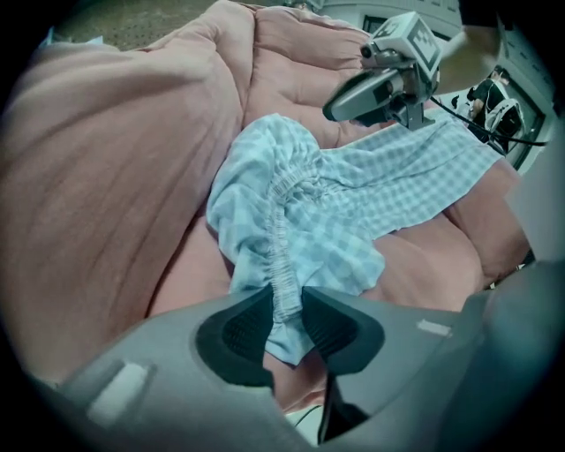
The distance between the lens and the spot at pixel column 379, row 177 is 229 mm.
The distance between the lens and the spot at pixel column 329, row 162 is 254 mm.
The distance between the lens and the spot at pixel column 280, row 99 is 236 mm.
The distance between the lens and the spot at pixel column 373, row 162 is 228 mm.
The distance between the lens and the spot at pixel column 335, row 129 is 270 mm.
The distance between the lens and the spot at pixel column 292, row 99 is 249 mm.
